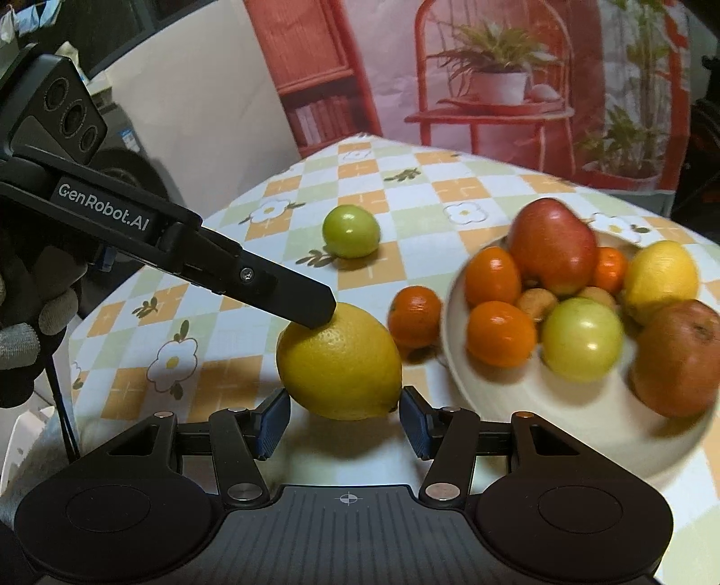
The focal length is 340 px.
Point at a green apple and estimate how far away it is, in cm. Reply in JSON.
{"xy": [351, 231], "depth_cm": 26.2}
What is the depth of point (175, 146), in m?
1.017
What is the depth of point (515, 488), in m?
0.054
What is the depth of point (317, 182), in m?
0.427
